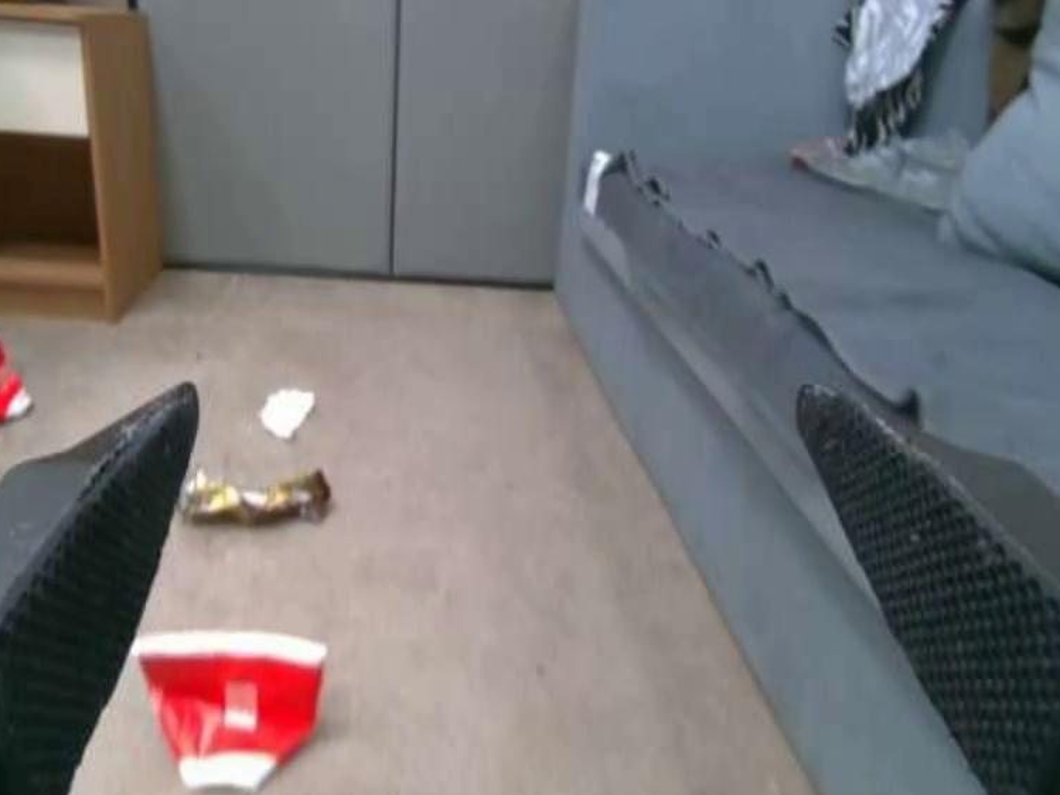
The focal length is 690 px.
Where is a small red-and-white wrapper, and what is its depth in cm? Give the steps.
Pixel: (234, 693)
Edges: (154, 711), (316, 711)
Size in pixels = 316 - 154 = 162 px
Real size ~ 13.3 cm
Depth = focal length * real size / size in pixels = 690 * 13.3 / 162 = 56.6 cm
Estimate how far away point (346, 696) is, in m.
0.634
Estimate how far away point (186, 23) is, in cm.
146.1
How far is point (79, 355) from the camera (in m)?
1.188
